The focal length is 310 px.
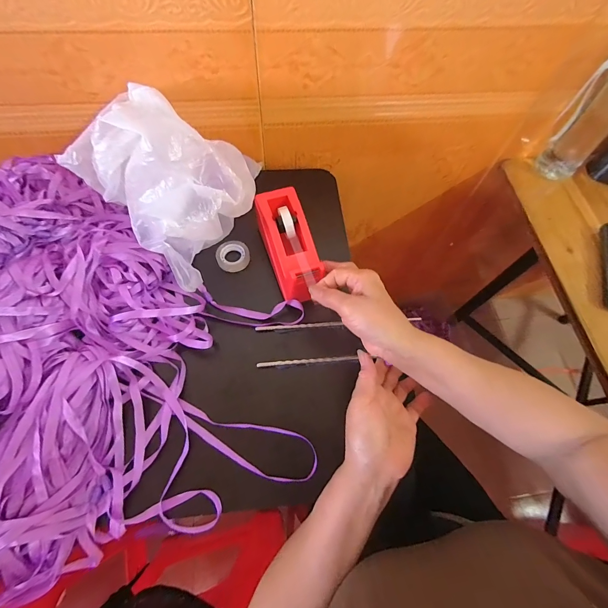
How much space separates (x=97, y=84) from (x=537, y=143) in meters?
0.75

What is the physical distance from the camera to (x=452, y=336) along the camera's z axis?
116.0 cm

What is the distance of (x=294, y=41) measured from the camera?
1.303 ft

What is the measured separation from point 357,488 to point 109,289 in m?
0.36

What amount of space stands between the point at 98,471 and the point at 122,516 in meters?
0.05

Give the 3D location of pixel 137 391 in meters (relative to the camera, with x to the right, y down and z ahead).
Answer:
(-0.195, 0.102, 0.364)

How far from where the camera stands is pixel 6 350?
12.90 inches

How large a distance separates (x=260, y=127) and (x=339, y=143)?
0.14 meters

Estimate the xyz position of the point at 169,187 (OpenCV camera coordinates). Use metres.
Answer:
(-0.149, -0.129, 0.344)

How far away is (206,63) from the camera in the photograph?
407 mm

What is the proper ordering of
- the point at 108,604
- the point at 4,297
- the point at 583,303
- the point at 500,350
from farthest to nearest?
the point at 500,350 > the point at 108,604 > the point at 583,303 > the point at 4,297

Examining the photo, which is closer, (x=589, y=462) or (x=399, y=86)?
(x=589, y=462)

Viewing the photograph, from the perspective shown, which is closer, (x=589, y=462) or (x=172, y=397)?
(x=589, y=462)

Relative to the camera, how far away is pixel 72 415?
315mm

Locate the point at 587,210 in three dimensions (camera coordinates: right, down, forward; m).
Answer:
(0.515, -0.169, 0.564)

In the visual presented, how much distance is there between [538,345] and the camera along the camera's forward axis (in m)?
1.23

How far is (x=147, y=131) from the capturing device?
28.6 centimetres

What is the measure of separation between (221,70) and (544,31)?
1.423 ft

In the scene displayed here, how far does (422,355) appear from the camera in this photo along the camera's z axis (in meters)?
0.30

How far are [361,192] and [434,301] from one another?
0.64m

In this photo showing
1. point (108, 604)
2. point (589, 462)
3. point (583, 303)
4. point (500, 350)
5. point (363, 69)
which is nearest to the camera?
point (589, 462)

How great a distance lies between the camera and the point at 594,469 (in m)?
0.26

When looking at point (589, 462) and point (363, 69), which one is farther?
point (363, 69)
